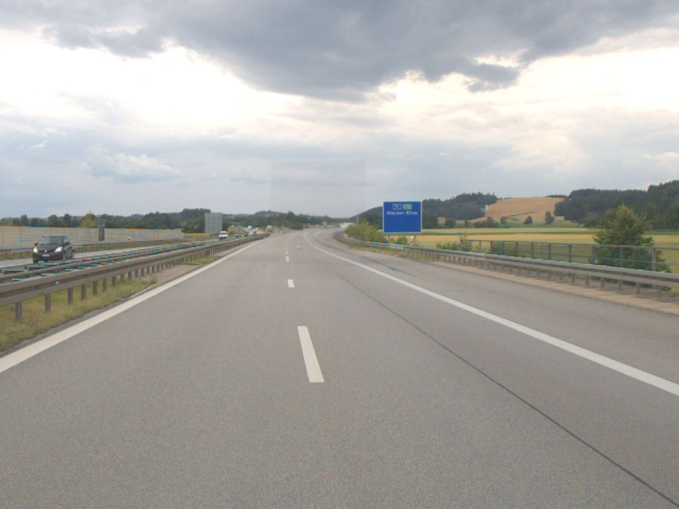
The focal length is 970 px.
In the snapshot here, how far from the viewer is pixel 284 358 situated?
11951mm

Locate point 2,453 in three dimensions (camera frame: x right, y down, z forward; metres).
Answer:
(-2.32, 1.31, 6.58)

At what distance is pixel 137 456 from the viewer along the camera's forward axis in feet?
21.8

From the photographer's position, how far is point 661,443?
7532mm

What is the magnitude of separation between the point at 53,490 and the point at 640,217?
4344 centimetres

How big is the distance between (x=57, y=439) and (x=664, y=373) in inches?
286

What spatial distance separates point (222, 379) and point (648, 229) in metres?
36.4

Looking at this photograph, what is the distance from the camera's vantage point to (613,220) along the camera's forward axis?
46437mm

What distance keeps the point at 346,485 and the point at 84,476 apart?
1654 mm

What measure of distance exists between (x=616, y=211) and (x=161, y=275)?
2317cm

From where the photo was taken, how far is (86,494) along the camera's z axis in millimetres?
5636

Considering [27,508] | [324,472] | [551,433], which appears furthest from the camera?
[551,433]

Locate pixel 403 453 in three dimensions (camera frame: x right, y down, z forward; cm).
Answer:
(45, 135, 696)

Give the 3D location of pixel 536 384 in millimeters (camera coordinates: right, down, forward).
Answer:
(2037, 1285, 10243)

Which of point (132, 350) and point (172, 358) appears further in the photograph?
point (132, 350)

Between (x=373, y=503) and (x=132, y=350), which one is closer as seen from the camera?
(x=373, y=503)

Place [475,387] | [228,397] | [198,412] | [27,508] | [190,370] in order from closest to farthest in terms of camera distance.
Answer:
1. [27,508]
2. [198,412]
3. [228,397]
4. [475,387]
5. [190,370]

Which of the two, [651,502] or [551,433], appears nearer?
[651,502]

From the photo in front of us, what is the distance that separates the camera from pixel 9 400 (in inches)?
340

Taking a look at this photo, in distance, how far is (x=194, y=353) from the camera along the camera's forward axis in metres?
12.2

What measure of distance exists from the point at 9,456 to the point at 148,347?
20.9 ft

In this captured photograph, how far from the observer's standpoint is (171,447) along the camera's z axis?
6902mm

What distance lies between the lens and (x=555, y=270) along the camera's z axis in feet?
101
